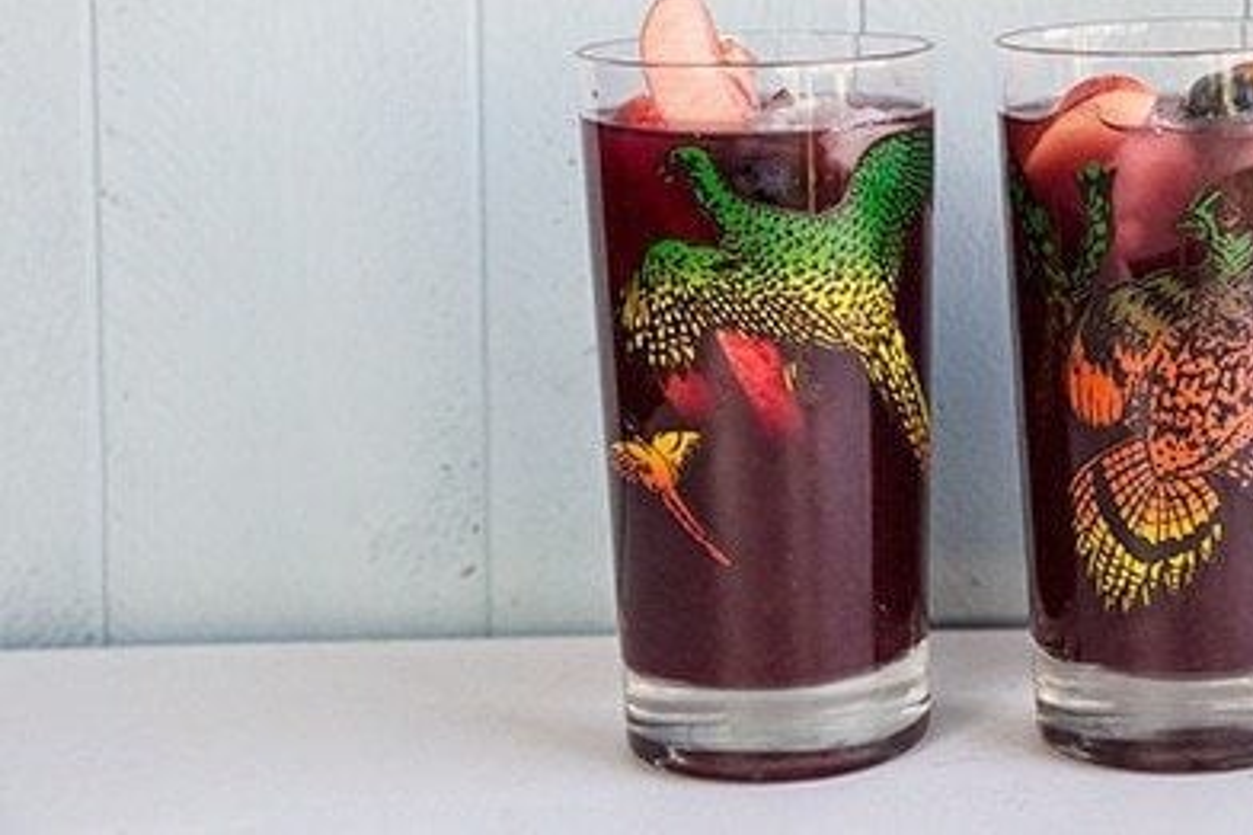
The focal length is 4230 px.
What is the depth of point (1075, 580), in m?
0.855
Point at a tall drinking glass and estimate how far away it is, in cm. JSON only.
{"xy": [765, 398], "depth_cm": 84.1}
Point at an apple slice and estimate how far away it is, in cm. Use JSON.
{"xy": [695, 65], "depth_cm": 84.1}
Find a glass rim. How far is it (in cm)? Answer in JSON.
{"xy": [775, 49], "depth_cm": 91.1}
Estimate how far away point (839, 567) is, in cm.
85.0
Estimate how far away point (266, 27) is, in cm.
95.1
